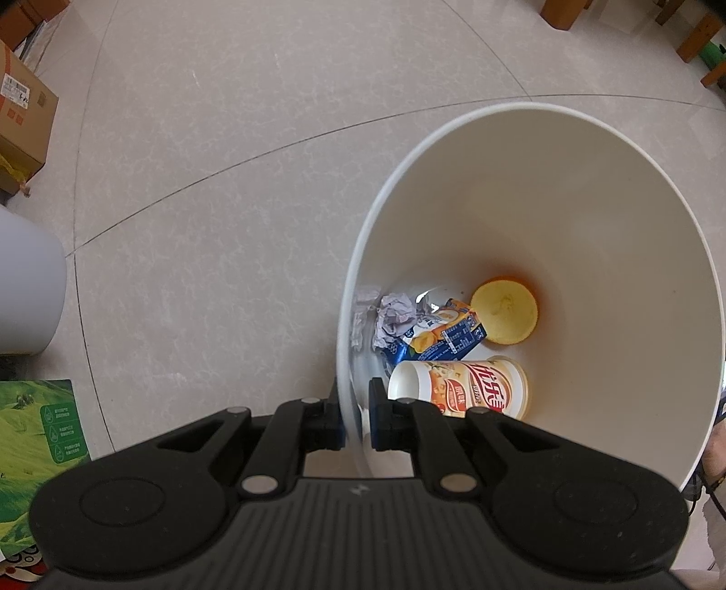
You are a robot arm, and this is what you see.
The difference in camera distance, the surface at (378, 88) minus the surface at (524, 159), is 0.27 m.
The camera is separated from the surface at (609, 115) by 0.44 m.
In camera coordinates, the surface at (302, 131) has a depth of 0.41 m.
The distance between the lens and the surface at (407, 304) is 0.34 m.
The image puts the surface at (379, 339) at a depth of 0.34 m.
